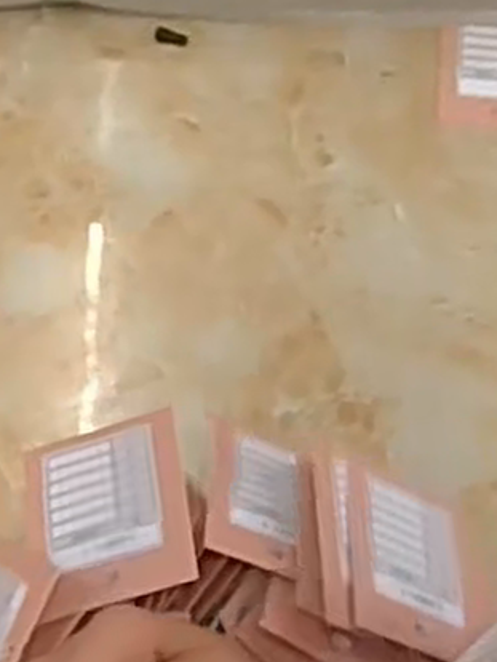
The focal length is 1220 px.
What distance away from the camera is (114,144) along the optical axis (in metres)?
0.41

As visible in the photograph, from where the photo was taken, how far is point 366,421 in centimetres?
40.5

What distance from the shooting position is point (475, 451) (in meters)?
0.41

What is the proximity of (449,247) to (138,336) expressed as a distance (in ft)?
0.36

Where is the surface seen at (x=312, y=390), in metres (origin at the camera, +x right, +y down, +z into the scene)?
(0.021, 0.020, 0.405)

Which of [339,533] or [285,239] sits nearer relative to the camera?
[339,533]

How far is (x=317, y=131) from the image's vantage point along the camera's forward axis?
41.8cm

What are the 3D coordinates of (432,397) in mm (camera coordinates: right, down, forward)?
(62, 22, 410)

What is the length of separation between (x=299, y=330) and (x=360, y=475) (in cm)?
11.5

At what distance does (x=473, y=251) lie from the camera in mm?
418

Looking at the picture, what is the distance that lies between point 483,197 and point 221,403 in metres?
0.12

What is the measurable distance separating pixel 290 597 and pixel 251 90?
0.20m

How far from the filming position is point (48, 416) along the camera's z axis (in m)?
0.39

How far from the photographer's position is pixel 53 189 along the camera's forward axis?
15.91 inches

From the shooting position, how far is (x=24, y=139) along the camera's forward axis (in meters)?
0.41

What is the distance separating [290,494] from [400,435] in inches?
4.61

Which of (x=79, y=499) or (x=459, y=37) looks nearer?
(x=79, y=499)

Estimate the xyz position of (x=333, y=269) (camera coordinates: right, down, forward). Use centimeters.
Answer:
(2.9, -2.1, 41.2)

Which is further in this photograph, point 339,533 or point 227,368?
point 227,368

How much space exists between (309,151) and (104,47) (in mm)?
77

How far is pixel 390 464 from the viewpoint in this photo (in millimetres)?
403
